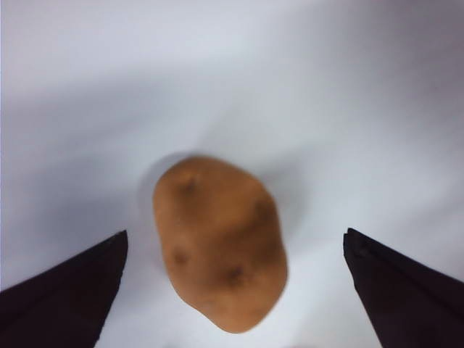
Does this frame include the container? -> no
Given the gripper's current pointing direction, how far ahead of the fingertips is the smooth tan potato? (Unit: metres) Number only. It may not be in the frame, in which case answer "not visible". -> 0.022
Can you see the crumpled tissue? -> no
